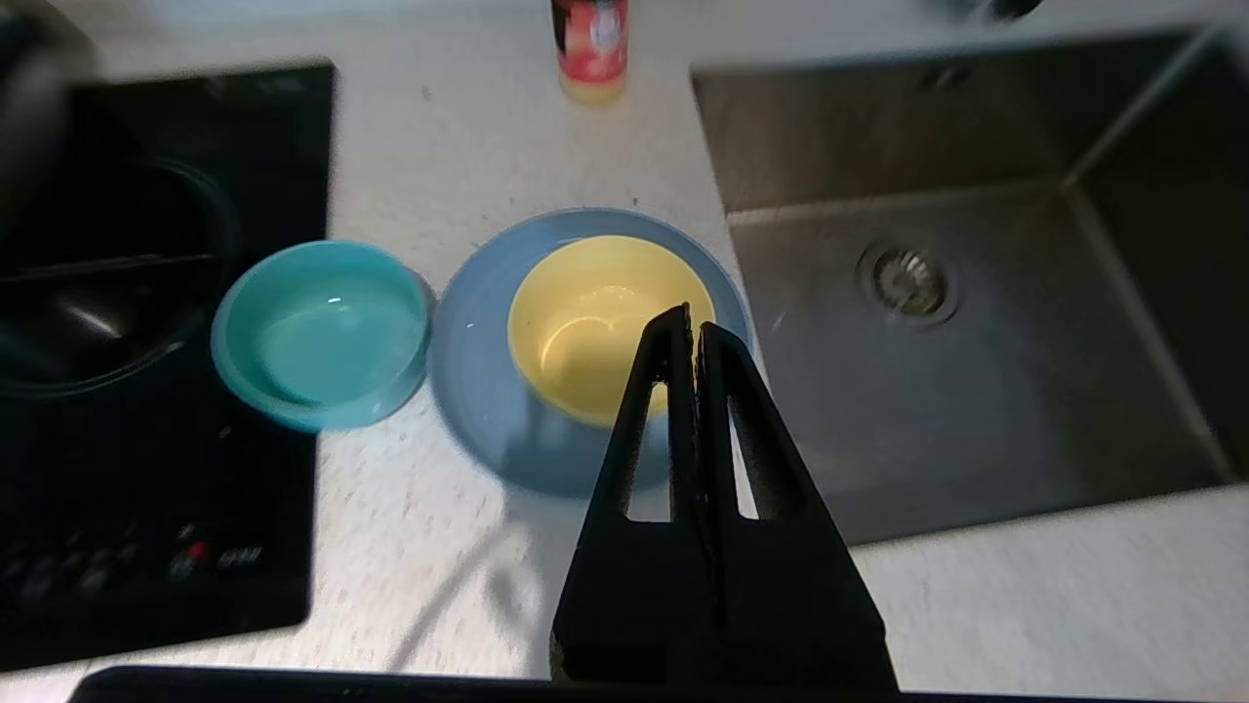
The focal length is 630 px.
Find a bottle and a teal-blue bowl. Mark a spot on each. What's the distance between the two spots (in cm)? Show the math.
Bottle: at (587, 40), depth ≈ 46.7 cm
Teal-blue bowl: at (323, 313), depth ≈ 41.1 cm
Difference in the image plane ≈ 26.7 cm
Depth difference = 46.7 − 41.1 = 5.6 cm
Distance = √(difference in the image plane² + depth difference²) = √(26.7² + 5.6²) = 27.3 cm
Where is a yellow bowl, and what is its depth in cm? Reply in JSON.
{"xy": [609, 281], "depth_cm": 42.1}
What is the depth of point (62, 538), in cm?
36.4
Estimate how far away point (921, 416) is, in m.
0.64
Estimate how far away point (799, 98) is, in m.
0.61
